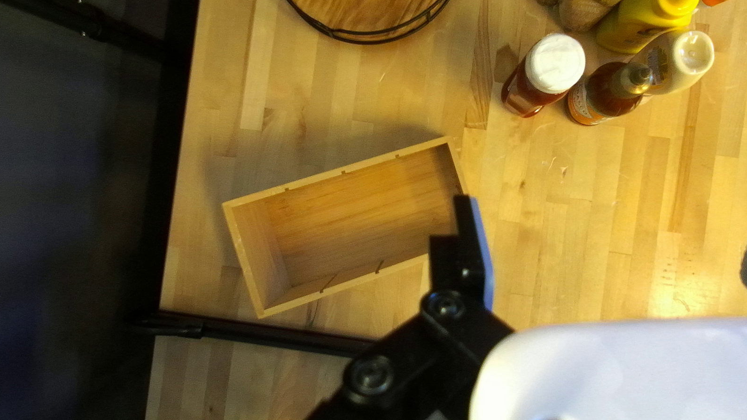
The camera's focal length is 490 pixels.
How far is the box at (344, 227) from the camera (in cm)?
56.5
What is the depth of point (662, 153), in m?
0.609
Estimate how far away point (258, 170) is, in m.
0.628
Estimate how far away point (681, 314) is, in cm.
60.8
